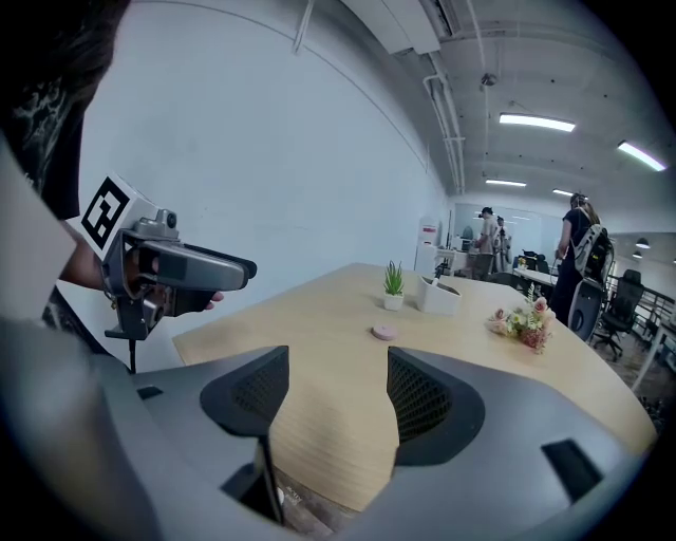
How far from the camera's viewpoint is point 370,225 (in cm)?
126.7

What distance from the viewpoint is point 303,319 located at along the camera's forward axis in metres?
0.370

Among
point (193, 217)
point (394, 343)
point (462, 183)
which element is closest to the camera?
point (394, 343)

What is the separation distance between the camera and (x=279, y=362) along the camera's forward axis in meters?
0.083

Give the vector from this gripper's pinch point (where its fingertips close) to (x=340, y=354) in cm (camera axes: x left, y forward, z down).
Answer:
(-1.3, 15.6, 9.6)

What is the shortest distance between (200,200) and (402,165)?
6.674ft

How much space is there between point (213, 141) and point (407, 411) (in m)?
0.817

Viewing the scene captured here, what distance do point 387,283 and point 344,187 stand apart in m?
0.787

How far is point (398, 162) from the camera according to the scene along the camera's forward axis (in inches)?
60.90

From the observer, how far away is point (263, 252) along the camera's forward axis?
65.0cm

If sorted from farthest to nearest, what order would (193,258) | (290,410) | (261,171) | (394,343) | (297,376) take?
(261,171)
(394,343)
(297,376)
(290,410)
(193,258)

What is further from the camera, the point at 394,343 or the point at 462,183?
the point at 462,183

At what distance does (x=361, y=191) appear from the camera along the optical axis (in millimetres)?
1109

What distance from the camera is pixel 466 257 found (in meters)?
2.694

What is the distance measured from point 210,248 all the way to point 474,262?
4002mm

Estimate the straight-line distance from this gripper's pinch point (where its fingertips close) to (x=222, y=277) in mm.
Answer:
104

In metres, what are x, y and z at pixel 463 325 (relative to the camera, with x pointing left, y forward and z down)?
(-0.326, 0.337, 0.145)

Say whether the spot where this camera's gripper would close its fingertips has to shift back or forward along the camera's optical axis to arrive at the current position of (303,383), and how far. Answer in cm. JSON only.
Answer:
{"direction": "forward", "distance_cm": 9.2}

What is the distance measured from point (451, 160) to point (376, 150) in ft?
10.297

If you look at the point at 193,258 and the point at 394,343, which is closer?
the point at 193,258

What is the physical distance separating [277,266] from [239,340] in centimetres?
47.4

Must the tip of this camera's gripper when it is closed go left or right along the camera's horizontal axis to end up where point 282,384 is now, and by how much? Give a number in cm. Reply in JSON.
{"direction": "left", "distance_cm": 2.7}

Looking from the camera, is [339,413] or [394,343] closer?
[339,413]

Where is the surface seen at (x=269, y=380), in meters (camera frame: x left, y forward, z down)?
(0.036, 0.072, 0.060)

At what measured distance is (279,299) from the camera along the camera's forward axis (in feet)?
1.537

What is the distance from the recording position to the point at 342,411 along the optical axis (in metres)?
0.159

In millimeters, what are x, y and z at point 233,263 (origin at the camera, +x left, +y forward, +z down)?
(92, 128, -6)
